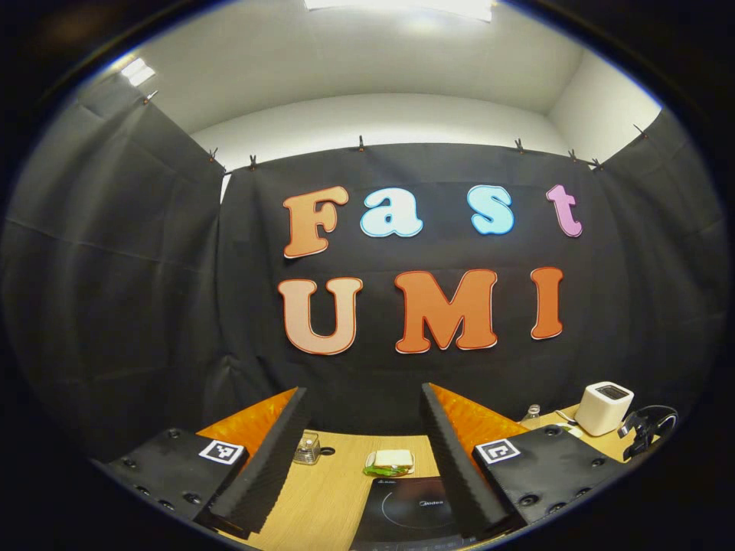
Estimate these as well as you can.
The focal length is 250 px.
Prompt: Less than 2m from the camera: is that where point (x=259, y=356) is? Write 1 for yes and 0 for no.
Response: 1

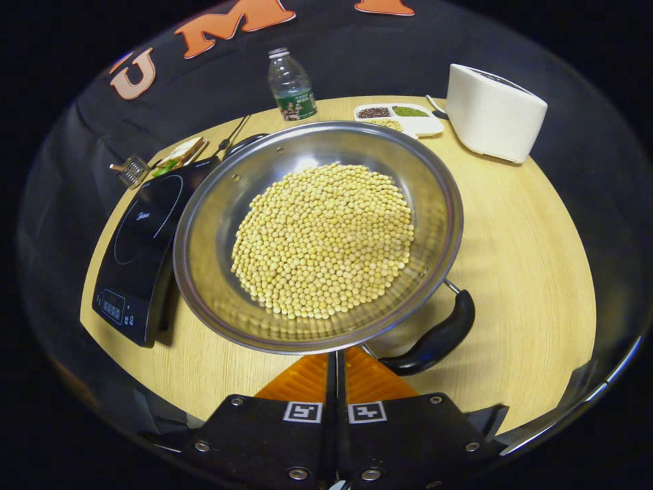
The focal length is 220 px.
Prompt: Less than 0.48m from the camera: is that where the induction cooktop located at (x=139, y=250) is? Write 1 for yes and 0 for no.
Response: 1

